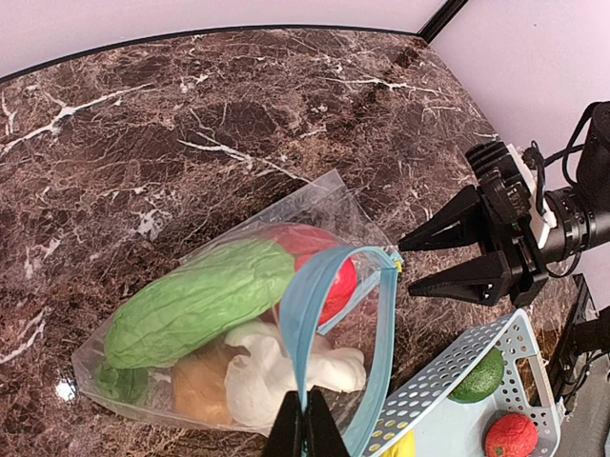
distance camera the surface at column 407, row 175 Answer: 42.0 centimeters
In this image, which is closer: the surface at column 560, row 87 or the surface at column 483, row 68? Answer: the surface at column 560, row 87
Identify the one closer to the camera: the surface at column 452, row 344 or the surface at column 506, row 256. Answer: the surface at column 506, row 256
